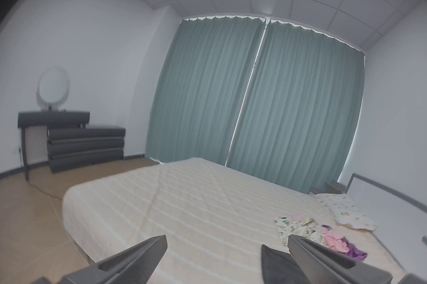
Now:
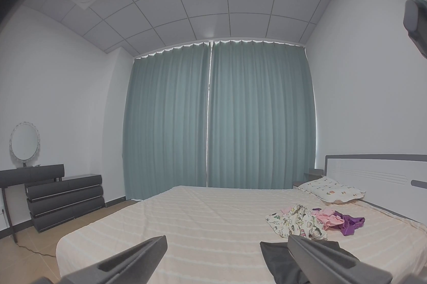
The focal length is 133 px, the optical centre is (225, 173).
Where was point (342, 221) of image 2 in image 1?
[347, 249]
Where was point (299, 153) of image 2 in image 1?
[327, 161]
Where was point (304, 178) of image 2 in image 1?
[323, 188]
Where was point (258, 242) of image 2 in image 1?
[261, 243]
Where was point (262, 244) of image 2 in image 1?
[263, 247]
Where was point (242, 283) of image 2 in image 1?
[233, 282]
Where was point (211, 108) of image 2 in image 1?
[251, 88]
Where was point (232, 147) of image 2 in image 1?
[261, 133]
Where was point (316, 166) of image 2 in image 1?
[339, 180]
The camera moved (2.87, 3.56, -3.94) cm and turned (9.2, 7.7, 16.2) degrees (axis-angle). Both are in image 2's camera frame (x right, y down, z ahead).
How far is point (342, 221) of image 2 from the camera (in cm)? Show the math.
Match in image 1: (347, 249)
Lens distortion: too large to triangulate
Estimated depth ≈ 53.8 cm
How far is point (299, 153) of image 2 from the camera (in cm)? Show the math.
Match in image 1: (327, 161)
Lens distortion: too large to triangulate
Estimated depth ≈ 185.3 cm
